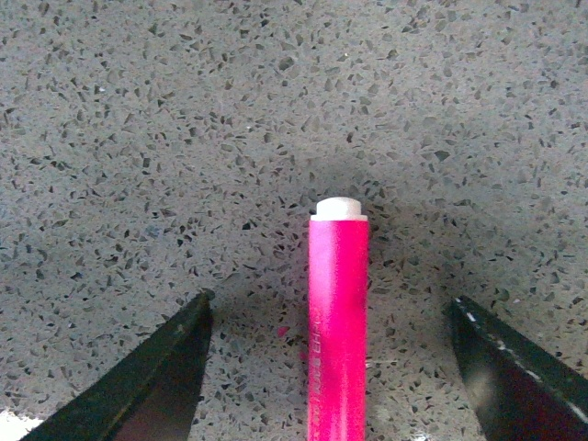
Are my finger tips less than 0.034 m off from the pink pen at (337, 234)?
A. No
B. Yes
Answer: B
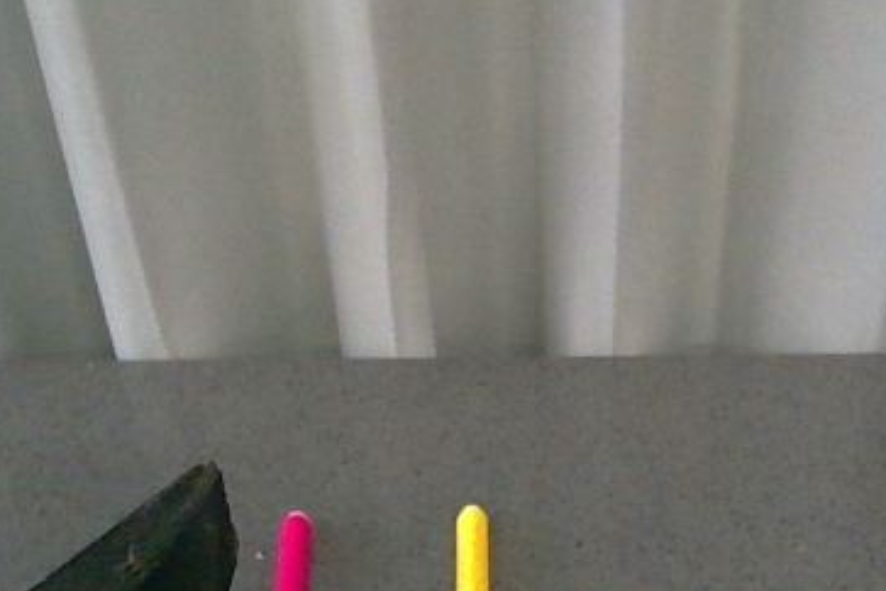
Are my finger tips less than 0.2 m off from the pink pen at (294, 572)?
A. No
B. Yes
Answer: A
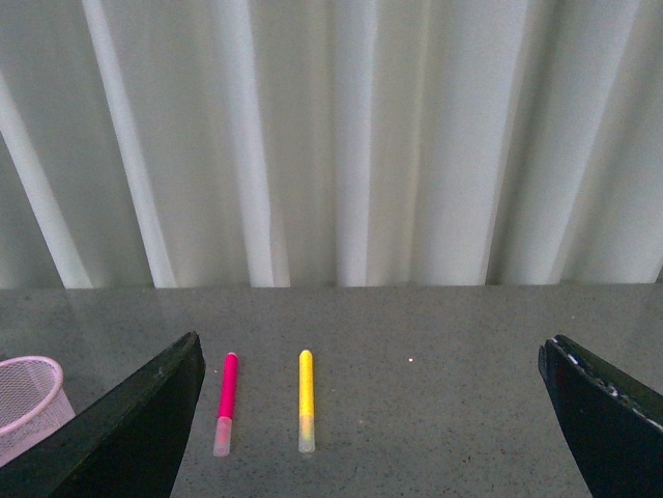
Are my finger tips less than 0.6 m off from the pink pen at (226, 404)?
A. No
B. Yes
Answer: B
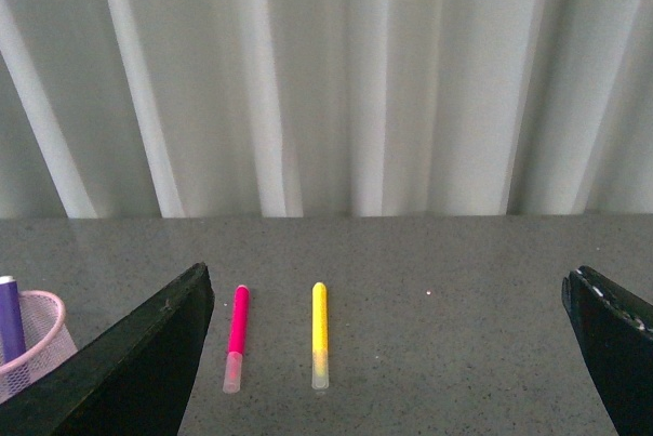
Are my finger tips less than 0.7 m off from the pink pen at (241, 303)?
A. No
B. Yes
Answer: B
